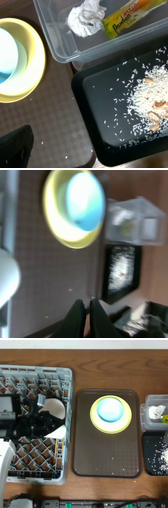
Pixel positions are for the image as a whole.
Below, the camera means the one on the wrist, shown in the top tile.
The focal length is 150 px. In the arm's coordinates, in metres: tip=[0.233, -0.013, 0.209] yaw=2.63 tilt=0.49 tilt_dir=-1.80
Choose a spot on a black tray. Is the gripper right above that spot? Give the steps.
Black tray: pixel (97, 122)
Spot straight below the gripper: (121, 104)
Offset right in the image ≈ -0.051 m
Offset up in the image ≈ -0.038 m
Image right, in the arm's axes = (cos(yaw), sin(yaw)) = (cos(2.63), sin(2.63)) = (-0.872, 0.490)
Image up, in the arm's axes = (-sin(yaw), cos(yaw)) = (-0.490, -0.872)
Move = offset right × image right + offset up × image up = -0.051 × (-0.872, 0.490) + (-0.038) × (-0.490, -0.872) = (0.063, 0.008) m
Goal = tip + move = (0.233, -0.013) + (0.063, 0.008) = (0.296, -0.005) m
Distance to move = √(0.063² + 0.008²) = 0.064 m
Lined up (within 0.02 m)? 0.064 ≥ 0.02, so no
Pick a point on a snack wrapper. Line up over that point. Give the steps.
Snack wrapper: pixel (133, 16)
Spot straight below the gripper: (121, 104)
Offset right in the image ≈ 0.021 m
Offset up in the image ≈ 0.168 m
Image right, in the arm's axes = (cos(yaw), sin(yaw)) = (cos(2.63), sin(2.63)) = (-0.872, 0.490)
Image up, in the arm's axes = (-sin(yaw), cos(yaw)) = (-0.490, -0.872)
Move = offset right × image right + offset up × image up = 0.021 × (-0.872, 0.490) + 0.168 × (-0.490, -0.872) = (-0.101, -0.136) m
Goal = tip + move = (0.233, -0.013) + (-0.101, -0.136) = (0.132, -0.149) m
Distance to move = √((-0.101)² + (-0.136)²) = 0.169 m
Lined up to begin with (within 0.02 m)? 0.169 ≥ 0.02, so no
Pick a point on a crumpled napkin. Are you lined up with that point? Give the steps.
Crumpled napkin: pixel (85, 18)
Spot straight below the gripper: (121, 104)
Offset right in the image ≈ -0.067 m
Offset up in the image ≈ 0.163 m
Image right, in the arm's axes = (cos(yaw), sin(yaw)) = (cos(2.63), sin(2.63)) = (-0.872, 0.490)
Image up, in the arm's axes = (-sin(yaw), cos(yaw)) = (-0.490, -0.872)
Move = offset right × image right + offset up × image up = -0.067 × (-0.872, 0.490) + 0.163 × (-0.490, -0.872) = (-0.021, -0.175) m
Goal = tip + move = (0.233, -0.013) + (-0.021, -0.175) = (0.212, -0.188) m
Distance to move = √((-0.021)² + (-0.175)²) = 0.176 m
Lined up (within 0.02 m)? 0.176 ≥ 0.02, so no
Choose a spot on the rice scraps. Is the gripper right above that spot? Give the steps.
Rice scraps: pixel (163, 97)
Spot straight below the gripper: (121, 104)
Offset right in the image ≈ 0.080 m
Offset up in the image ≈ 0.015 m
Image right, in the arm's axes = (cos(yaw), sin(yaw)) = (cos(2.63), sin(2.63)) = (-0.872, 0.490)
Image up, in the arm's axes = (-sin(yaw), cos(yaw)) = (-0.490, -0.872)
Move = offset right × image right + offset up × image up = 0.080 × (-0.872, 0.490) + 0.015 × (-0.490, -0.872) = (-0.077, 0.026) m
Goal = tip + move = (0.233, -0.013) + (-0.077, 0.026) = (0.156, 0.013) m
Distance to move = √((-0.077)² + 0.026²) = 0.081 m
Lined up (within 0.02 m)? 0.081 ≥ 0.02, so no
